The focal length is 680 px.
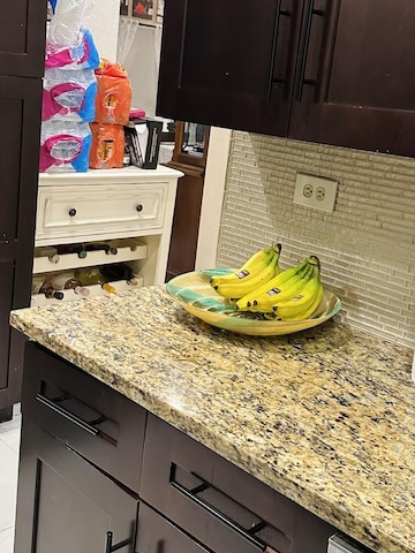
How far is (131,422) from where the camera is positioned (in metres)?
1.25

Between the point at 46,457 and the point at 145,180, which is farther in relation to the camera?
the point at 145,180

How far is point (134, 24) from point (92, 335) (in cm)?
489

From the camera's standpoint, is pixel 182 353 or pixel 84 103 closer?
pixel 182 353

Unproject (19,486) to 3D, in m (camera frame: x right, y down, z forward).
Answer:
(-0.42, 0.47, 1.59)

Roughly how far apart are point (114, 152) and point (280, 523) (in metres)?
2.20

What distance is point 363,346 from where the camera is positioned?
151cm

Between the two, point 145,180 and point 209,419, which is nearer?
point 209,419

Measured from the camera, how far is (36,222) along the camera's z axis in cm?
262

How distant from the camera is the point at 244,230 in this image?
5.97 feet

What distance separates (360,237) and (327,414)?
20.8 inches

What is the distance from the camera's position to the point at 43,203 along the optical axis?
8.77 feet

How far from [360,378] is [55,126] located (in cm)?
182

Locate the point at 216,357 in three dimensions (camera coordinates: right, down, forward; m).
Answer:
(0.02, 0.16, 1.36)

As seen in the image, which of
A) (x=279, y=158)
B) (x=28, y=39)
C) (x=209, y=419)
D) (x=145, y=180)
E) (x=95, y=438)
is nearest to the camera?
(x=209, y=419)

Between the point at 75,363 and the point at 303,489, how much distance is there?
1.80 ft

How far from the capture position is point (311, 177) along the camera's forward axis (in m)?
1.63

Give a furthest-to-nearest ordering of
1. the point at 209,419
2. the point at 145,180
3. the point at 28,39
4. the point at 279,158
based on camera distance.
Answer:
the point at 145,180
the point at 28,39
the point at 279,158
the point at 209,419

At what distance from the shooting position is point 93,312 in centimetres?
153

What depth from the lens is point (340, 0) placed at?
1.16 meters

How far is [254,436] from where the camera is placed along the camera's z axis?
107 cm

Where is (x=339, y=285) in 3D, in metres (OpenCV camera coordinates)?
(0.32, 0.02, 1.62)

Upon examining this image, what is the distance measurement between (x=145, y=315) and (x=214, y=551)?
56 centimetres
